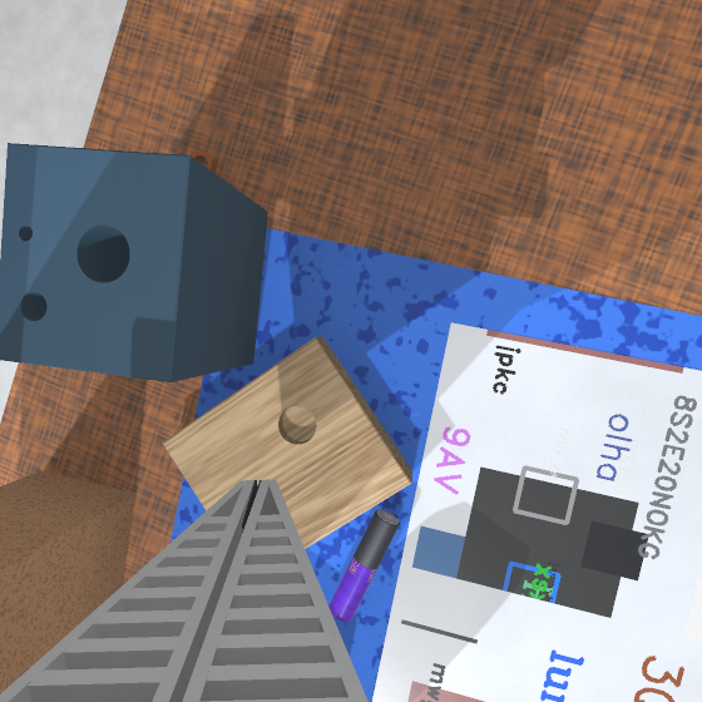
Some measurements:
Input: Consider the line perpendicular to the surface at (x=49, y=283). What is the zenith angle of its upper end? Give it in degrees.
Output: 0 degrees
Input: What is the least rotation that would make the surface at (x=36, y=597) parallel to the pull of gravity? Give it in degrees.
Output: 0 degrees
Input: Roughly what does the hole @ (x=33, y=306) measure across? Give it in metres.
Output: 0.008 m
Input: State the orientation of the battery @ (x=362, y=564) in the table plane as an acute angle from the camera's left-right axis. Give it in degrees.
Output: 65 degrees
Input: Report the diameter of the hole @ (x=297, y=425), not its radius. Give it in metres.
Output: 0.015 m
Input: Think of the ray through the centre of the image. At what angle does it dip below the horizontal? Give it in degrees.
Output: 81 degrees
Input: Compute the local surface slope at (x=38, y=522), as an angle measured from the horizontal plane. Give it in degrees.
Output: 90 degrees
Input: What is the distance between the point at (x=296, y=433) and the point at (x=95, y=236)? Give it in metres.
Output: 0.097 m
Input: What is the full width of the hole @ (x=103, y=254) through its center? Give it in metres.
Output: 0.016 m
